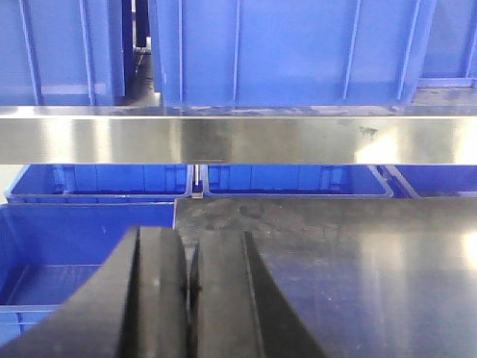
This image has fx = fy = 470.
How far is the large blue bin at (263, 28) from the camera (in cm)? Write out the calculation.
Physical span ≈ 32.7 cm
Edge pixels: (151, 28), (429, 28)
Apparent span = 429 − 151 = 278 px
Depth = focal length × physical span ÷ apparent span = 470 × 32.7 ÷ 278 = 55.3 cm
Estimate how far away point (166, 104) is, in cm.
60.0
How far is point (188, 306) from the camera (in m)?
0.09
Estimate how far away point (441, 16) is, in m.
0.64
